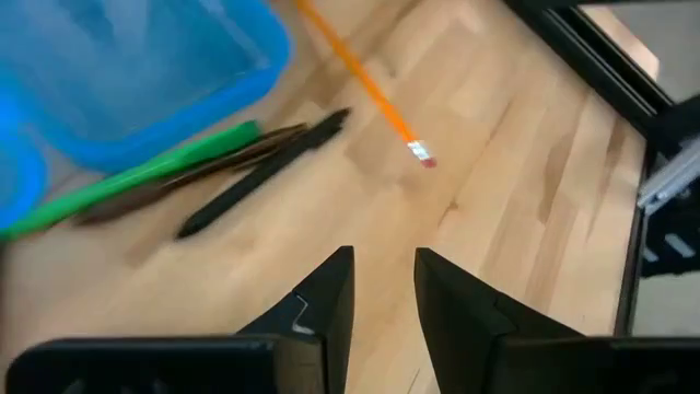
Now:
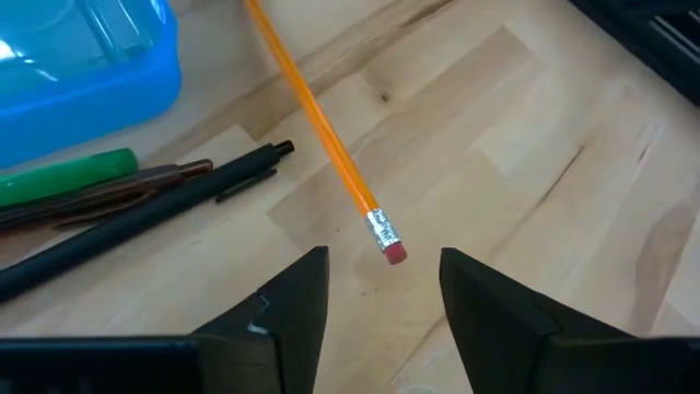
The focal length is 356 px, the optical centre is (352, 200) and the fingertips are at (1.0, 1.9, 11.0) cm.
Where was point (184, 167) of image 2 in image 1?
[291, 129]
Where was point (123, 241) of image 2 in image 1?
[269, 177]
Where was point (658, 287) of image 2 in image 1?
[555, 183]
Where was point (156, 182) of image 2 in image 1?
[280, 138]
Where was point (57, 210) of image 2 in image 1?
[231, 160]
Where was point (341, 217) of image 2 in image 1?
[389, 149]
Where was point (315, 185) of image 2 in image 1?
[369, 131]
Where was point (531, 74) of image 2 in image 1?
[477, 51]
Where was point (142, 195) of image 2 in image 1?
[273, 148]
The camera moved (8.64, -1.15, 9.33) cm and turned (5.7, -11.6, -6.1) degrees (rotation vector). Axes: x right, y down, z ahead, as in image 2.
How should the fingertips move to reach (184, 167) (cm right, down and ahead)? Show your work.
Same point in image 1: (291, 129)
Lens distortion: small
Corrected for the turn = (291, 129) rotated by (-5.7, 11.6, 6.1) degrees = (370, 164)
Shift in x = 370 - 184 = 186 px
Pixels from centre = 370 - 352 = 18 px
Depth = (focal length × move right - pixels from centre × move ahead) / shift = (356 × 8.64 - 18 × 9.33) / 186 = (3075.84 - 167.94) / 186 = 2907.9 / 186 = 15.6 cm
Right of the camera = (x - centre x) × depth / focal length = (184 - 352) × 15.6 / 356 = -7.4 cm
Down from the camera = (y - centre y) × depth / focal length = (167 - 200) × 15.6 / 356 = -1.4 cm
From the fingertips = (right, down, depth) - fingertips = (-7.4, -1.4, 15.6) - (1.0, 1.9, 11.0) = (-8.4, -3.3, 4.6) cm
Between the fingers? no
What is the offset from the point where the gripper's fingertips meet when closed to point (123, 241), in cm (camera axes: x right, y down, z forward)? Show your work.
Same point in image 1: (269, 177)
Lens distortion: small
Corrected for the turn = (269, 177) rotated by (-5.7, 11.6, 6.1) degrees = (344, 208)
Shift in x = 344 - 123 = 221 px
Pixels from centre = 344 - 352 = -8 px
Depth = (focal length × move right - pixels from centre × move ahead) / shift = (356 × 8.64 - (-8) × 9.33) / 221 = (3075.84 - (-74.64)) / 221 = 3150.48 / 221 = 14.3 cm
Right of the camera ≈ -9.4 cm
Down from the camera ≈ 1.7 cm
From the fingertips = (right, down, depth) - fingertips = (-9.4, 1.7, 14.3) - (1.0, 1.9, 11.0) = (-10.4, -0.2, 3.3) cm
Between the fingers? no
